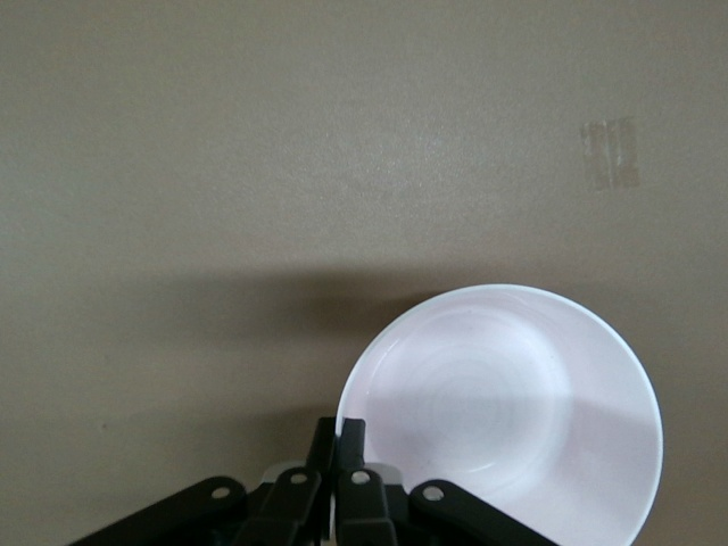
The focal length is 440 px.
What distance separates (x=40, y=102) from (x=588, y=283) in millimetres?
245

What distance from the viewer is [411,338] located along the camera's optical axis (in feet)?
0.625

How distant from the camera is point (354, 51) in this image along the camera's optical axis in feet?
0.591

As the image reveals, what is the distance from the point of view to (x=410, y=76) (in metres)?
0.181

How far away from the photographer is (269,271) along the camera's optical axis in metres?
0.190

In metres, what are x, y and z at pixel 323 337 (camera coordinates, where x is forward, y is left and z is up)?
(0.193, 0.019, -0.026)

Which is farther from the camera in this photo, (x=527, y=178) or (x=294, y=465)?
(x=527, y=178)

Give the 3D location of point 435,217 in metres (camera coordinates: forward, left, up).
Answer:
(0.187, -0.029, 0.025)

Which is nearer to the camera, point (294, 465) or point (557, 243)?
point (294, 465)

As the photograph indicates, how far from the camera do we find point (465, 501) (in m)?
0.107

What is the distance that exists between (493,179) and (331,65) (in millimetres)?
82

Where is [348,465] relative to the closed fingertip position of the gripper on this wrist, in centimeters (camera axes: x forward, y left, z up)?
(-3.7, -0.5, 0.8)

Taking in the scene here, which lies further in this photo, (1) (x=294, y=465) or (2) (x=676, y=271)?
(2) (x=676, y=271)

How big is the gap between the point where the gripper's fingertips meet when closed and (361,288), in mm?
64

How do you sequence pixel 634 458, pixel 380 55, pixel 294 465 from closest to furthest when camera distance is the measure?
pixel 294 465 → pixel 634 458 → pixel 380 55

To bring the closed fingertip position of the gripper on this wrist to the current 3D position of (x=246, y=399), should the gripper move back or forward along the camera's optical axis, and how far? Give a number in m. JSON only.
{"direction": "forward", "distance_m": 0.032}

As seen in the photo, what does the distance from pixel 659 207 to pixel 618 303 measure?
0.143 ft

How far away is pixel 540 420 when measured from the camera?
0.191 meters

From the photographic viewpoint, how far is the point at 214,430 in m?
0.198

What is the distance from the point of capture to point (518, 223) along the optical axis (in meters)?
0.186

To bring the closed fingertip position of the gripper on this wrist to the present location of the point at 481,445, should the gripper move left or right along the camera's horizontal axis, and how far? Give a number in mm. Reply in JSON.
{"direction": "right", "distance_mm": 62}

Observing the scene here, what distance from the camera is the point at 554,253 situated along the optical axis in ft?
0.615

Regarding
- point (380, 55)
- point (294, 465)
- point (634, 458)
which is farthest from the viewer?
point (380, 55)

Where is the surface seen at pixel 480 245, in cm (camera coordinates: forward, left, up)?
(18.8, -4.8, 1.4)

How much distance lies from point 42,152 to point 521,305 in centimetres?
20.9

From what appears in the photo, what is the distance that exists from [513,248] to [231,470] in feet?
0.525

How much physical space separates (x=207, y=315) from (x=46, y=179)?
90mm
